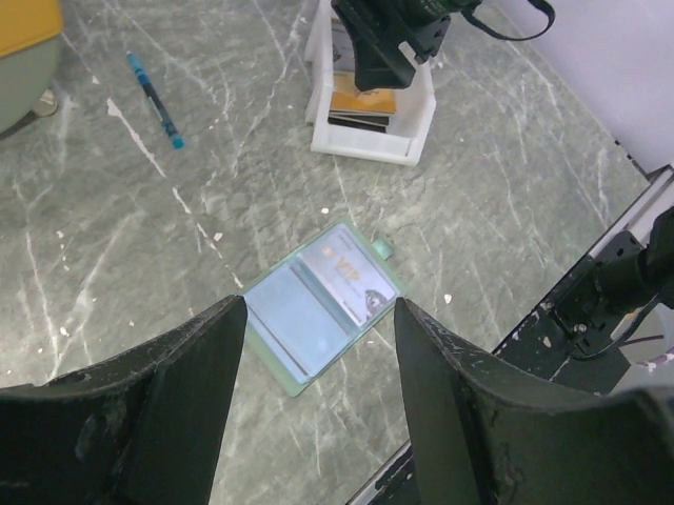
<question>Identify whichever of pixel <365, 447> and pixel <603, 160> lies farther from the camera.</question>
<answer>pixel <603, 160></answer>
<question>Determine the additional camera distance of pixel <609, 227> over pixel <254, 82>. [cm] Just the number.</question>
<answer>10.0</answer>
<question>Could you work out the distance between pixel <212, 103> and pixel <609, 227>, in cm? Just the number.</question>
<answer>53.5</answer>
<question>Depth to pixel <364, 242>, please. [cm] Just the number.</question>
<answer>42.9</answer>
